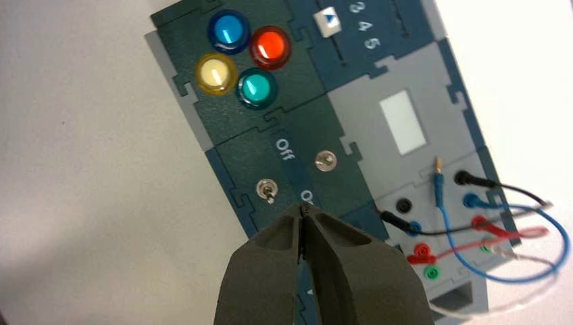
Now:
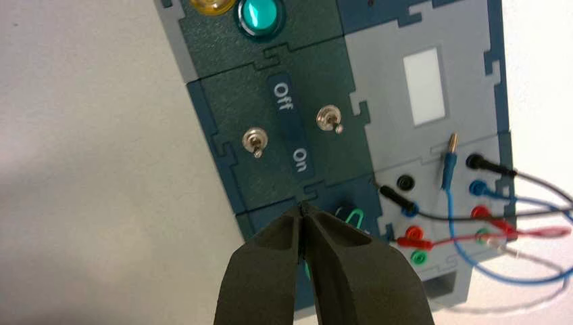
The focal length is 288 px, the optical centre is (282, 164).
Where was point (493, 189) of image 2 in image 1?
[486, 200]
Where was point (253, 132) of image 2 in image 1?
[264, 182]
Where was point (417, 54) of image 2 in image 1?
[391, 97]
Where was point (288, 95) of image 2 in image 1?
[289, 148]
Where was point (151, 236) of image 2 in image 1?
[185, 287]
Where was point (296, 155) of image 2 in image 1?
[304, 196]
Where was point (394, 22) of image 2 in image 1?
[366, 76]
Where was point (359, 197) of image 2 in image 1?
[365, 224]
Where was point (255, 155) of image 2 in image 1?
[269, 201]
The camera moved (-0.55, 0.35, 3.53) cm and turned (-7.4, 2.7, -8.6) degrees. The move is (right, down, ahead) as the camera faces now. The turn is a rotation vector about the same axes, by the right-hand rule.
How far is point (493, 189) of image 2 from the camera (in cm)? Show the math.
Same point in image 1: (486, 200)
Lens distortion: small
With the camera's turn undone = (486, 200) rotated by (7.4, -2.7, 8.6) degrees = (459, 190)
Shift in x = 459 - 493 = -34 px
Pixels from centre = 459 - 282 = 177 px
Depth = (focal length × move right - pixels from centre × move ahead) / shift = (288 × (-0.55) - 177 × 3.53) / (-34) = (-158.4 - 624.81) / (-34) = -783.21 / (-34) = 23.0 cm
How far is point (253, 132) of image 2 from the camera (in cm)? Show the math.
Same point in image 1: (264, 182)
Lens distortion: small
With the camera's turn undone = (264, 182) rotated by (7.4, -2.7, 8.6) degrees = (251, 141)
Shift in y = 141 - 132 = 9 px, too small to triangulate
Depth ≈ 19.7 cm
